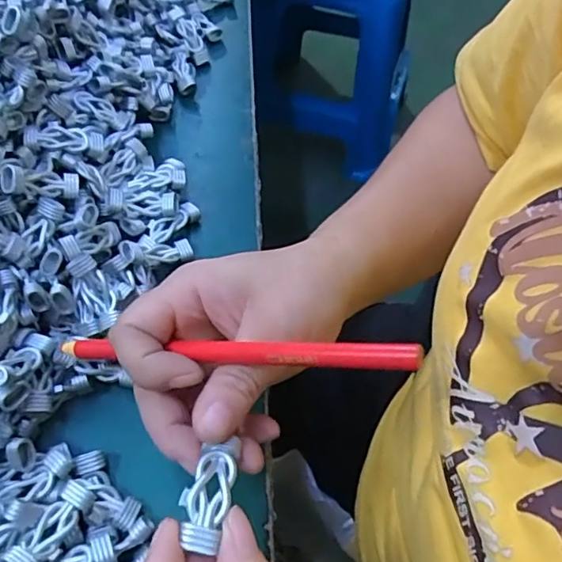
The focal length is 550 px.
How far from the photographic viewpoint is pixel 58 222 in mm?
326

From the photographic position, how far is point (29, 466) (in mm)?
262

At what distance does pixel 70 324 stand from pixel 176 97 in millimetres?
210

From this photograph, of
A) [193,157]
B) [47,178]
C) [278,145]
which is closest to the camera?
[47,178]

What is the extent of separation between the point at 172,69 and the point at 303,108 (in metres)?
0.747

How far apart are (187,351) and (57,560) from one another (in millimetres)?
110

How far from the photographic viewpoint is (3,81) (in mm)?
317

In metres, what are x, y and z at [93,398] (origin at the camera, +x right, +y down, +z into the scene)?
(-0.102, 0.064, 0.301)

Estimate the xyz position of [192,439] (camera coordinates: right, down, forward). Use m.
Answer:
(-0.035, 0.064, 0.221)

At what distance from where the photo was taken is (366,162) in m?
1.283

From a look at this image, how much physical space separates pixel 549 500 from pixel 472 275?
0.088 metres

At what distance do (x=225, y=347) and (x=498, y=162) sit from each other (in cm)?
18.7

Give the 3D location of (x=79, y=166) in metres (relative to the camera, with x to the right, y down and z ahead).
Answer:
(-0.126, -0.071, 0.344)

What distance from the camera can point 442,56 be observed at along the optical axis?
1630 millimetres

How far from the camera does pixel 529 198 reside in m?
0.203

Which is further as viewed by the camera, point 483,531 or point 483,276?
point 483,276

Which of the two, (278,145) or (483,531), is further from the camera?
(278,145)

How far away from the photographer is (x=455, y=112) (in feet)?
1.097

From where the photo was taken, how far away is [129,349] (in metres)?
0.218

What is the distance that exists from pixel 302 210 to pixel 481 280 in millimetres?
1009

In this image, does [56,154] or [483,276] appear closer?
[483,276]

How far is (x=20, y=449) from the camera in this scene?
0.845 ft

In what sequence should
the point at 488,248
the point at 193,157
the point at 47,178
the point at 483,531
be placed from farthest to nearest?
the point at 193,157 > the point at 47,178 > the point at 488,248 > the point at 483,531
